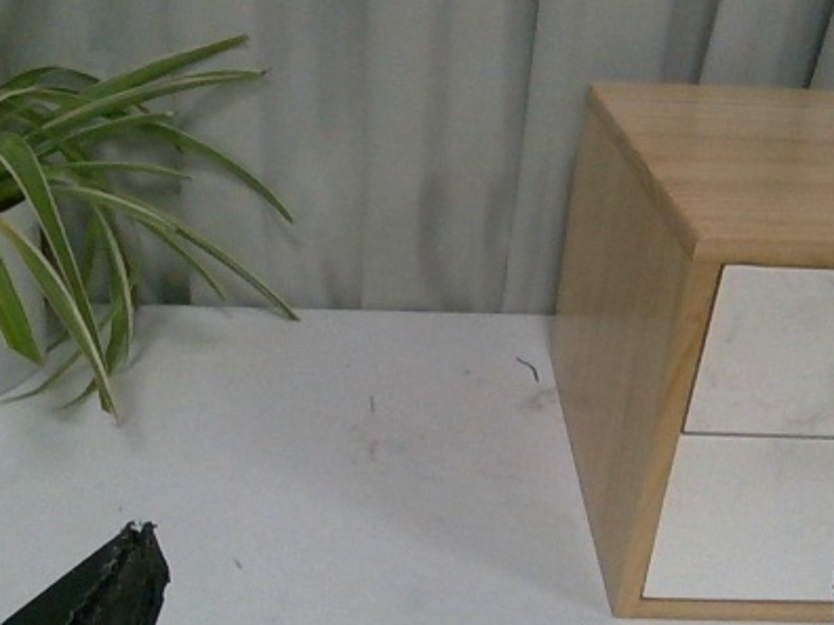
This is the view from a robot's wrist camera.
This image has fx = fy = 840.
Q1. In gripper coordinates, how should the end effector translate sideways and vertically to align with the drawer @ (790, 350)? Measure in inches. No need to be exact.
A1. right by 6 in / down by 4 in

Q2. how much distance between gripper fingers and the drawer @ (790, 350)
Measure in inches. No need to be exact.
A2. 11 in

